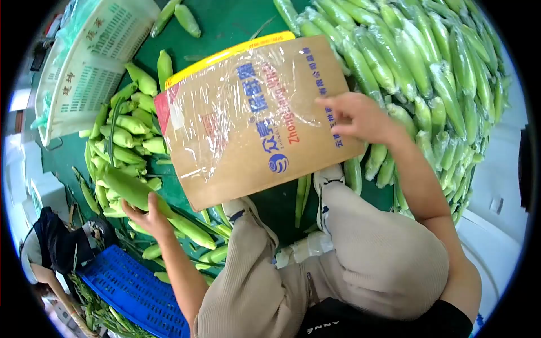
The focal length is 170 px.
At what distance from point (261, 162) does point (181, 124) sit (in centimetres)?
19.5

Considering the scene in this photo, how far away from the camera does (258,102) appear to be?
0.333 metres

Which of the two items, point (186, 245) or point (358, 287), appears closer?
point (358, 287)

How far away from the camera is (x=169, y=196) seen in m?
0.580

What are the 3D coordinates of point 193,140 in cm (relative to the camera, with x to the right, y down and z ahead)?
(-15.7, -6.0, 33.8)

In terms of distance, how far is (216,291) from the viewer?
216 millimetres

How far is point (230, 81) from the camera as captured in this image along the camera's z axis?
31.9 cm

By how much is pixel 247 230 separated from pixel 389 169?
0.496 metres

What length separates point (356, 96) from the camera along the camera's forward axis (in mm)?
281

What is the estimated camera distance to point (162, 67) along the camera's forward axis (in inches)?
17.25

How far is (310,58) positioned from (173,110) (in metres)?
0.319

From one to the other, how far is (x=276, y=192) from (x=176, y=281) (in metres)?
0.422

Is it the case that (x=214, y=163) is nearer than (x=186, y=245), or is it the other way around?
(x=214, y=163)

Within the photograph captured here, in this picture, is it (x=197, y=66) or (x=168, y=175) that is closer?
(x=197, y=66)

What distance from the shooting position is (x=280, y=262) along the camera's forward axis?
555mm

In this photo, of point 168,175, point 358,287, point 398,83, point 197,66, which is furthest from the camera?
point 168,175

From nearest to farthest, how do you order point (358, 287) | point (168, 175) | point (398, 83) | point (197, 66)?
point (358, 287), point (398, 83), point (197, 66), point (168, 175)

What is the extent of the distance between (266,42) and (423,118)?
1.612 ft

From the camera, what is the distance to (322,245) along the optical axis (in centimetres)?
53.6

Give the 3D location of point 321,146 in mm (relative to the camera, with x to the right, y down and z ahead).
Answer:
(113, -49, 358)

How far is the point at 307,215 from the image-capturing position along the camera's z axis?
0.601 metres

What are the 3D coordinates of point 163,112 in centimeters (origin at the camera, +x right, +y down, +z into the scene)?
(-23.9, -12.8, 32.6)

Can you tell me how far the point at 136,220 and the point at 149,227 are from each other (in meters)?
0.037
